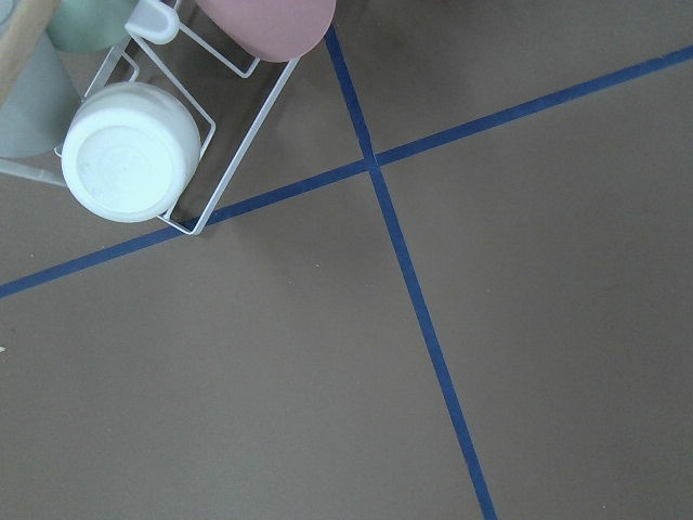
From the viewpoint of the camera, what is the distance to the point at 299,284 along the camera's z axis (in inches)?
16.02

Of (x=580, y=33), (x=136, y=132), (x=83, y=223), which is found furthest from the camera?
(x=83, y=223)

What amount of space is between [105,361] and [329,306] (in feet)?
0.63

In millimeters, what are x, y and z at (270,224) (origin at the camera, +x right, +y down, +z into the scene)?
(-62, -31, 406)

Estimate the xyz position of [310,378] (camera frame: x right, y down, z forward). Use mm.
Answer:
(-30, 94, 410)

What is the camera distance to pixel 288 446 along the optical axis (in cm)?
41.3

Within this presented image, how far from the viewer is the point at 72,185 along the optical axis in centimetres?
24.6

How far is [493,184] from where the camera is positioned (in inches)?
15.56

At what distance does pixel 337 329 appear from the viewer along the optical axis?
40.7 centimetres

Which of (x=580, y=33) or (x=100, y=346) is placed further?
(x=100, y=346)

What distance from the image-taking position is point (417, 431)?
0.41m

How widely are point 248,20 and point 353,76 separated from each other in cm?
12.2

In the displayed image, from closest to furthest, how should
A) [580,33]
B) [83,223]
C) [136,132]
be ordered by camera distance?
[136,132]
[580,33]
[83,223]

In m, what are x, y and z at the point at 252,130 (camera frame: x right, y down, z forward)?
(-0.074, -0.105, 0.398)

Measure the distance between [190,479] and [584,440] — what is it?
0.32 m

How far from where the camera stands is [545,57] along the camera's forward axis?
389 millimetres

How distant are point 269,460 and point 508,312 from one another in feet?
0.75

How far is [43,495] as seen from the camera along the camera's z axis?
0.42 metres

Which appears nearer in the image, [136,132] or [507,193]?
[136,132]

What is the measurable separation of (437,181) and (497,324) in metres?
0.12

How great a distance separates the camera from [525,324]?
39.9 cm

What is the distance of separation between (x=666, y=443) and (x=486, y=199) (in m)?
0.24
